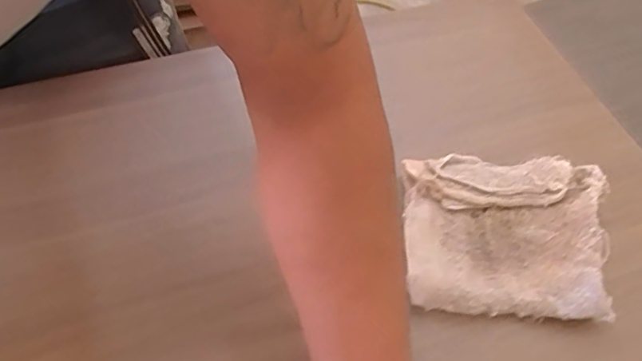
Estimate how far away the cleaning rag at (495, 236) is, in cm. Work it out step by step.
Edge pixels: (405, 236), (609, 238)
Real size ~ 16.9 cm
Size in pixels = sqrt((609 - 405)**2 + (238 - 236)**2) = 204 px
Focal length ~ 520 px
Distance = focal length * real size / size in pixels = 520 * 16.9 / 204 = 43.1 cm
